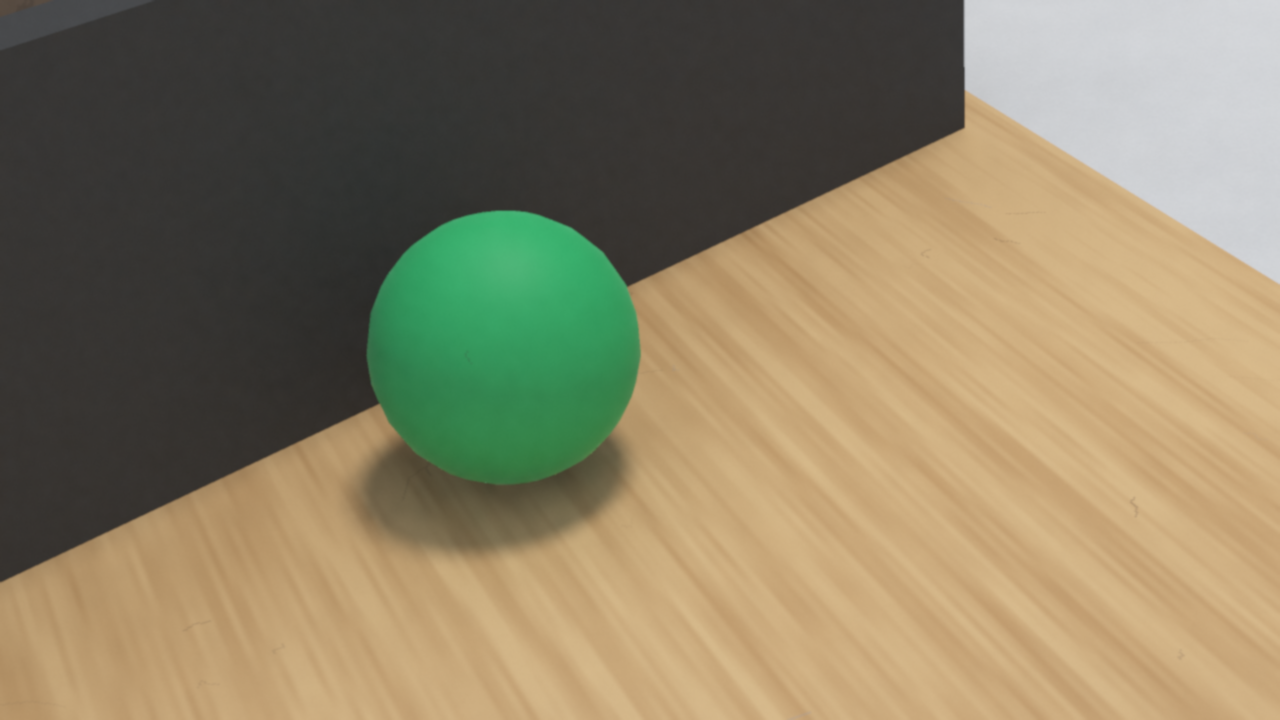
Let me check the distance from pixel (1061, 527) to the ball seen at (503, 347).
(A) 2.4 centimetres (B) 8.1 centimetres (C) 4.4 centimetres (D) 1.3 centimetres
B

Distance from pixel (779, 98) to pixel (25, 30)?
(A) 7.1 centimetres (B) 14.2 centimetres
B

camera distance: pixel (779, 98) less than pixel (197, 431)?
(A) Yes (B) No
B

